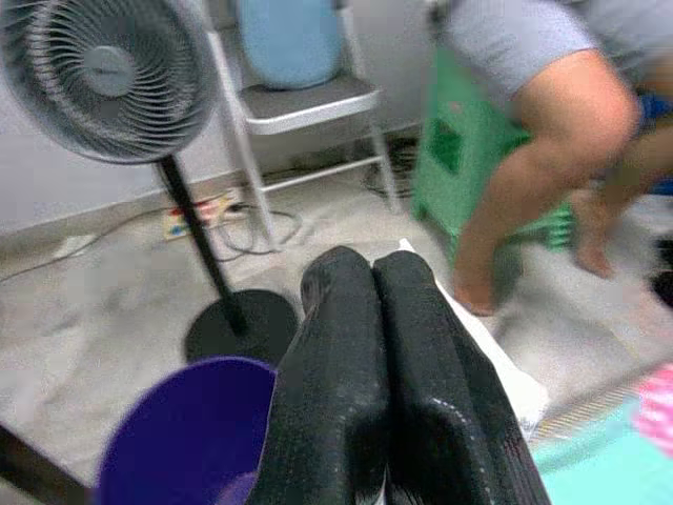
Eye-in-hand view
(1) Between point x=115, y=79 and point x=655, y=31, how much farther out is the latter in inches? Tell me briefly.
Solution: Close to 4.9in.
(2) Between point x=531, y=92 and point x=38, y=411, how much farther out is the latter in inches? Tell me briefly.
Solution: Close to 12.0in.
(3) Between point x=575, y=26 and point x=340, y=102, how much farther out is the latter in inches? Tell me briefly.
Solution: Close to 17.9in.
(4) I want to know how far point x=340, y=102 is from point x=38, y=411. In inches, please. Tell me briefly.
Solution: Just about 40.1in.
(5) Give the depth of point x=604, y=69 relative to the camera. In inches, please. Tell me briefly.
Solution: Around 24.4in.
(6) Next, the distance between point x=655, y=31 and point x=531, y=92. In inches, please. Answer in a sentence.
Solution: The distance is about 9.2in.
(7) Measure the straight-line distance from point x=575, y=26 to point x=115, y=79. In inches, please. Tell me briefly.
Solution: About 26.7in apart.
